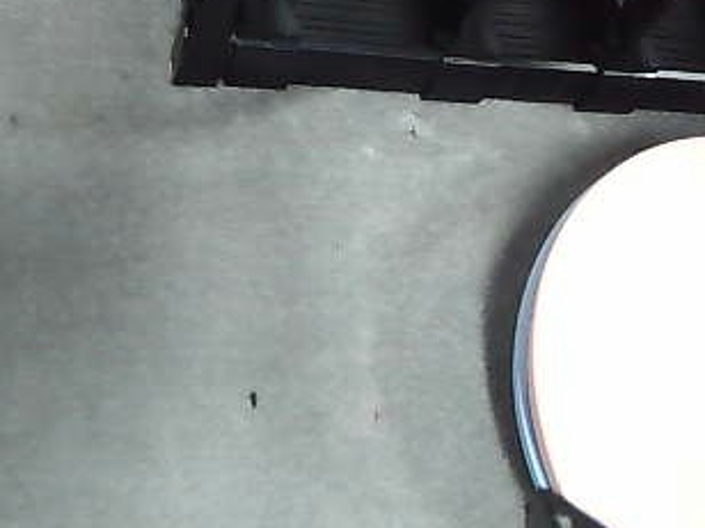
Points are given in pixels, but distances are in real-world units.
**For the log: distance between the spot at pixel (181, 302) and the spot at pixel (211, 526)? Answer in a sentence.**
distance from the spot at pixel (181, 302) to the spot at pixel (211, 526) is roughly 73 mm

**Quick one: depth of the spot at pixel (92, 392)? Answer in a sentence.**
From the viewpoint of this photo, the spot at pixel (92, 392) is 321 mm away.

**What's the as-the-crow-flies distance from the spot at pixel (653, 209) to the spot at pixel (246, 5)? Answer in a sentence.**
In the real scene, the spot at pixel (653, 209) and the spot at pixel (246, 5) are separated by 176 mm, point to point.

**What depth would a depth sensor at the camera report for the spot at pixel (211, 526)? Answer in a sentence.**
In this image, the depth of the spot at pixel (211, 526) is roughly 320 mm.

